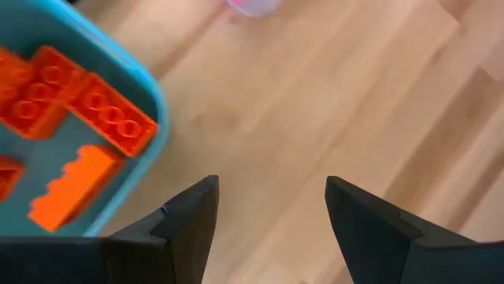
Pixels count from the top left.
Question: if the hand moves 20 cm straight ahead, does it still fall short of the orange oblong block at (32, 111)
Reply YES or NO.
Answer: NO.

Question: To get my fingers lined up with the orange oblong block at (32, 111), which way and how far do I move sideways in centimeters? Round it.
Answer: left 17

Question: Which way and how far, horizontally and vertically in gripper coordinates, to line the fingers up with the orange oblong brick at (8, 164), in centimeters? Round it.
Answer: left 20 and down 3

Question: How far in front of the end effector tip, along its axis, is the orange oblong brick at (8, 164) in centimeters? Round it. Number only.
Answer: 8

